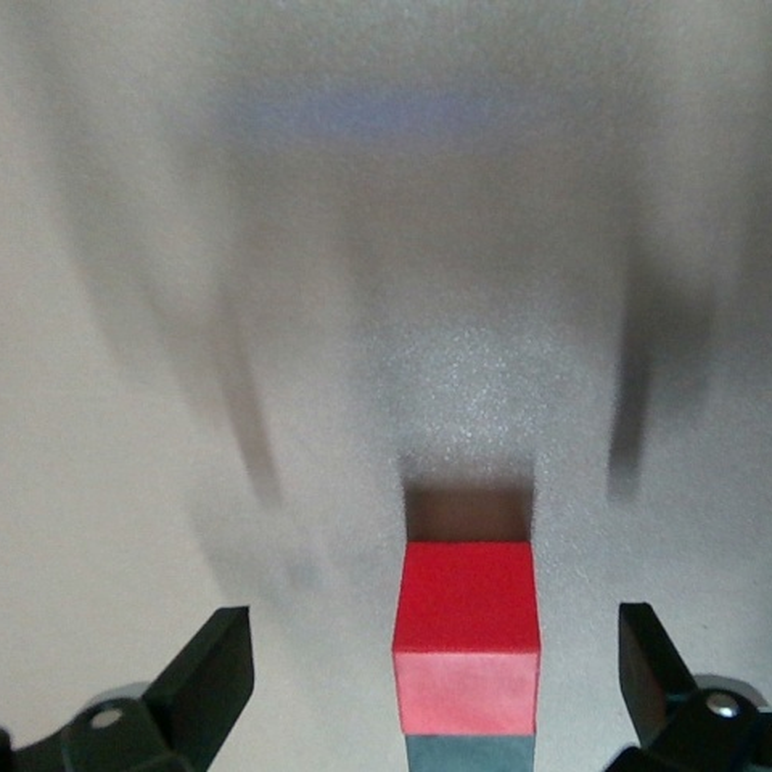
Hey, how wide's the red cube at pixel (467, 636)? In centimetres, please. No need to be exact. 3 centimetres
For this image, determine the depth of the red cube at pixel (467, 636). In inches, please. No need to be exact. 6 inches
